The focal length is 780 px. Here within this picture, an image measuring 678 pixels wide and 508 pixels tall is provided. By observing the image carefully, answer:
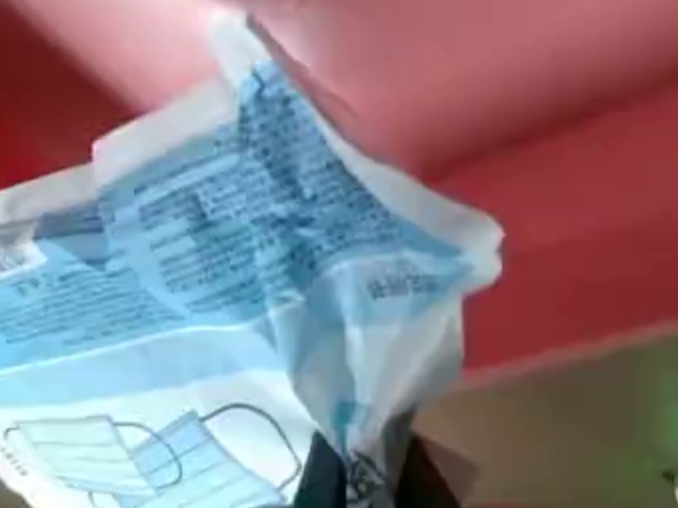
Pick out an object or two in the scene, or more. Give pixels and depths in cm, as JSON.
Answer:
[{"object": "packet", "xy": [183, 299], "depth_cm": 14.3}]

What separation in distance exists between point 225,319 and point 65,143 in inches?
8.93

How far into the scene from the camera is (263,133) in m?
0.13

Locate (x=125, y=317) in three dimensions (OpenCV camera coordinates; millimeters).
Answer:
(-40, 12, 152)

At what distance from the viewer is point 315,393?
0.13 metres

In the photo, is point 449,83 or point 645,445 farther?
point 645,445

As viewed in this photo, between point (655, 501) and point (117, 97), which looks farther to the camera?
point (655, 501)

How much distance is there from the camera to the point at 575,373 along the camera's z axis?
47.9 cm

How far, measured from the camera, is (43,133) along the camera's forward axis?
0.33 metres

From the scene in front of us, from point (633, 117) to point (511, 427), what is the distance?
1.050 feet

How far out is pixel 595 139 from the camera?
0.957ft

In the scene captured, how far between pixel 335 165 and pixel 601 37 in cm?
18.7

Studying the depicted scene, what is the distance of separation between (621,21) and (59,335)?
0.21 meters

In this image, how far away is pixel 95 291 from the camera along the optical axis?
0.502ft

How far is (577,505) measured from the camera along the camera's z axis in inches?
26.03

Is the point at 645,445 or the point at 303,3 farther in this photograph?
the point at 645,445

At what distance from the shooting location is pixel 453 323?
12.9 centimetres

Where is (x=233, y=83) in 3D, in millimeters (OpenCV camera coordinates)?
(-18, -29, 131)
